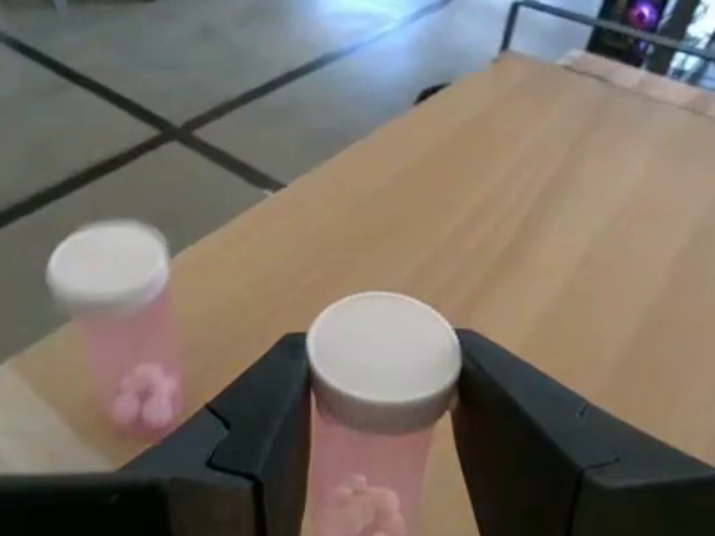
Tell me which of the spot at pixel (427, 4) and the spot at pixel (192, 289) sits nearer to the lens. Answer: It looks like the spot at pixel (192, 289) is nearer.
Tell me which of the spot at pixel (506, 271) and the spot at pixel (338, 18) sits nearer to the lens. Answer: It looks like the spot at pixel (506, 271) is nearer.
Tell me which of the spot at pixel (640, 401) and the spot at pixel (334, 351) sits nearer to the lens. Answer: It looks like the spot at pixel (334, 351) is nearer.
What's the distance to the spot at pixel (605, 42) from the camera position? Answer: Roughly 229.9 cm.
